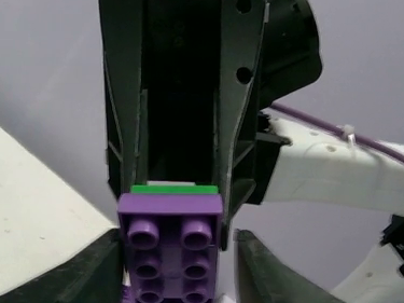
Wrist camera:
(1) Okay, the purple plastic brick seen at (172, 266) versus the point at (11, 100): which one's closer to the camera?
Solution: The purple plastic brick seen at (172, 266).
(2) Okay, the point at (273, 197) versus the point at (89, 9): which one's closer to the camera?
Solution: The point at (273, 197).
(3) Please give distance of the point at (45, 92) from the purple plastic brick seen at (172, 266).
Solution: That's roughly 708 mm.
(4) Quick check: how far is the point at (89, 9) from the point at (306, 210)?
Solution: 513 mm
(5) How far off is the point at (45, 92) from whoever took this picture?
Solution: It's about 774 mm away.
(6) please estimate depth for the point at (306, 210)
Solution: Roughly 756 mm.
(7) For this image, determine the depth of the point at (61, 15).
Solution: Roughly 742 mm.
